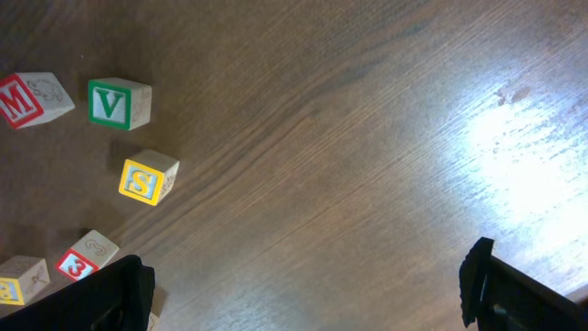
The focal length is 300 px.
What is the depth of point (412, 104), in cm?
23.0
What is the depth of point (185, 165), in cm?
25.3
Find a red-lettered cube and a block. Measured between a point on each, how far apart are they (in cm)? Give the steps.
Red-lettered cube: pixel (88, 256), depth ~ 25.4 cm
Block: pixel (35, 100), depth ~ 20.7 cm
Gap in the image plane ~ 12.3 cm
Depth gap = 25.4 - 20.7 = 4.7 cm
Total distance = sqrt(gap in the image plane**2 + depth gap**2) = sqrt(12.3**2 + 4.7**2) = 13.2 cm
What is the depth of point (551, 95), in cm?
22.5
